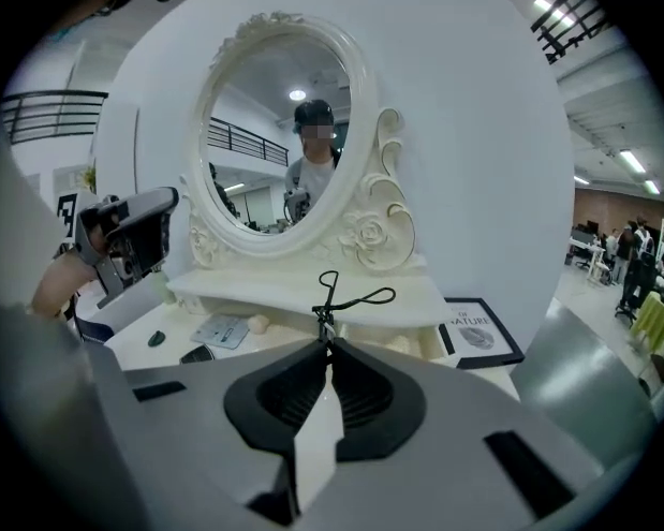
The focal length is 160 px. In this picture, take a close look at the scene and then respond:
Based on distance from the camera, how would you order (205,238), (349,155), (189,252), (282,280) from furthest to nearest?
(189,252) > (205,238) > (282,280) > (349,155)

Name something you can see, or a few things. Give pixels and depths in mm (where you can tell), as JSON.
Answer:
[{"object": "loop handles", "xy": [355, 301]}, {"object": "flat packet", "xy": [222, 329], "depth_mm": 332}, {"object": "shelf", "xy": [303, 290], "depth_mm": 315}]

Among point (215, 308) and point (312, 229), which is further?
point (215, 308)

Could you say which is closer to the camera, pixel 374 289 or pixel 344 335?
pixel 344 335

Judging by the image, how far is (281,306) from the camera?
0.277 m

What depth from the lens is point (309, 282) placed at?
0.341 metres

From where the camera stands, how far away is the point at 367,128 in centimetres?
22.7

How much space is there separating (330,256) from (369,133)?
251mm

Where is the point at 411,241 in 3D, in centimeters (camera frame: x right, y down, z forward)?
(15.2, -4.5, 28.8)

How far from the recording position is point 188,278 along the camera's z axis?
1.412 ft

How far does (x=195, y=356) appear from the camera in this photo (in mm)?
234

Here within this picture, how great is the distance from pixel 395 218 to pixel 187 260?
731 millimetres

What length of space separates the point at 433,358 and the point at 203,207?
61.4cm

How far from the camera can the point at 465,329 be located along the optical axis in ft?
0.839

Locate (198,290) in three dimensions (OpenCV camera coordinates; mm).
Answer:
(-343, 66, 350)

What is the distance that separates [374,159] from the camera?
0.249 metres

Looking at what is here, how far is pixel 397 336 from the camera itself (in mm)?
231

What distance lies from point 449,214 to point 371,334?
0.936 feet
